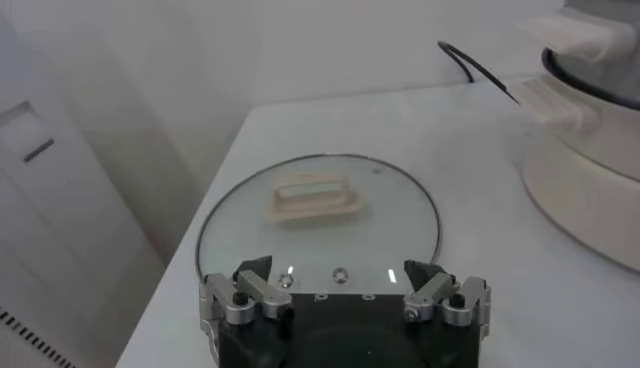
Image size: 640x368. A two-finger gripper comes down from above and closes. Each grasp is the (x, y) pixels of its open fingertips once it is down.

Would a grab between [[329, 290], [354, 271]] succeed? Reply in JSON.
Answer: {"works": true}

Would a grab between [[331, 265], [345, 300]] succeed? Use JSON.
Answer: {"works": true}

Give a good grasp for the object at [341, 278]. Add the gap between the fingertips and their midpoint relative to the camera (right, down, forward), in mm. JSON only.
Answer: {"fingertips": [[337, 266], [346, 296]], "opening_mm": 36, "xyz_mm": [20, 93, 320]}

